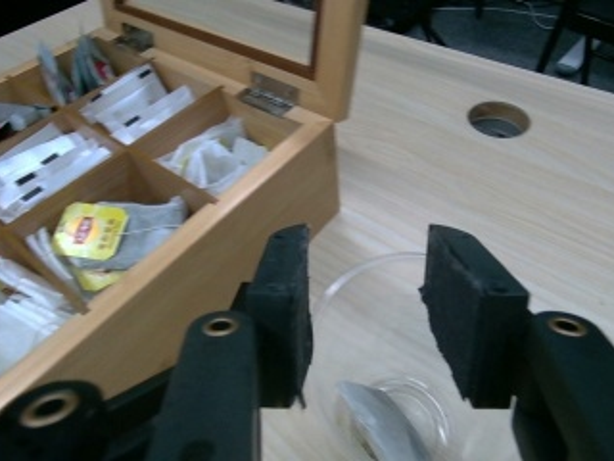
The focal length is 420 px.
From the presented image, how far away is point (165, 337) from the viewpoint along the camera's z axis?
198mm

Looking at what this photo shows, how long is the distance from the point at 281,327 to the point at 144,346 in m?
0.137

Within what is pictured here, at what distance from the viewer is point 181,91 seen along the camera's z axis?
27.6 cm

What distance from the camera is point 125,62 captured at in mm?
315

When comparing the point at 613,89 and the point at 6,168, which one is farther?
the point at 613,89

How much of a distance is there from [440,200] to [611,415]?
0.247 metres

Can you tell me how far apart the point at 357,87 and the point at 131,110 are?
7.76 inches

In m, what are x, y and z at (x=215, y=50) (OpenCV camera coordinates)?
(-0.058, -0.114, 0.268)

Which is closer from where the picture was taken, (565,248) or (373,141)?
(565,248)

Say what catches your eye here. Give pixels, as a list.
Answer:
- tea bag [371, 408]
- glass [357, 289]

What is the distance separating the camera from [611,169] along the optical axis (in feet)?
0.938

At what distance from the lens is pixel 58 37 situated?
0.502 m

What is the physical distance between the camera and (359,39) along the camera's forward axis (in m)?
0.212

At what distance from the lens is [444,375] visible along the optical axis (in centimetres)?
20.7

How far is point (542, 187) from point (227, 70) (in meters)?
0.227

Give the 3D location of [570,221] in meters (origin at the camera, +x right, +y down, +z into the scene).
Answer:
(0.172, -0.006, 0.261)

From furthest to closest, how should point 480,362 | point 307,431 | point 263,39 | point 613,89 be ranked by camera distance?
point 613,89
point 263,39
point 307,431
point 480,362

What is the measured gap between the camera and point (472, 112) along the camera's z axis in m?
0.347
